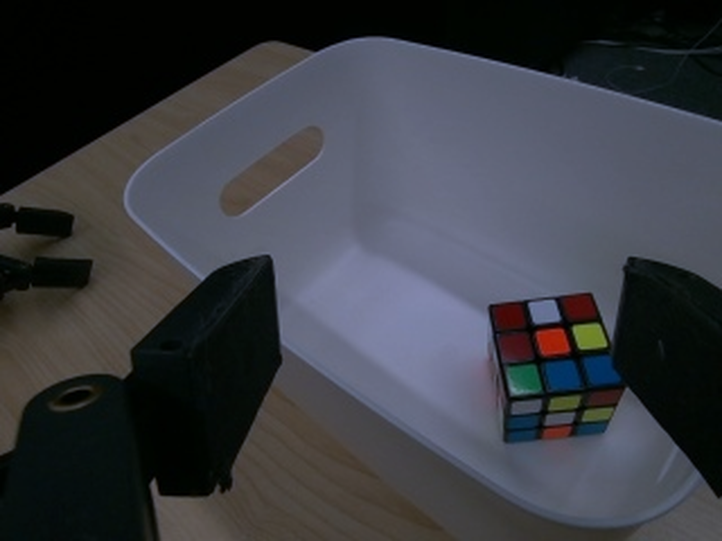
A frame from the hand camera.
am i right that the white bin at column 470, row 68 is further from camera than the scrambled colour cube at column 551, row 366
Yes

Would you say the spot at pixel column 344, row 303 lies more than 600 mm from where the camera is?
No

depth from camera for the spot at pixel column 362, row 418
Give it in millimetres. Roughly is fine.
Somewhere near 165 mm.

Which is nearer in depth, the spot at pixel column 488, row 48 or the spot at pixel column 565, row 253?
The spot at pixel column 565, row 253 is closer.

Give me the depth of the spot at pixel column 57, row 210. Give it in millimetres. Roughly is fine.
Roughly 462 mm from the viewpoint.

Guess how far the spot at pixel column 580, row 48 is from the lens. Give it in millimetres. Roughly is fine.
That's 1732 mm.

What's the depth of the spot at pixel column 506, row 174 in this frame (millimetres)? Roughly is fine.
Estimated at 295 mm.

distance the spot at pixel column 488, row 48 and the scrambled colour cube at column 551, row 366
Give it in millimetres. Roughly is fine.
Best guess: 1366 mm.

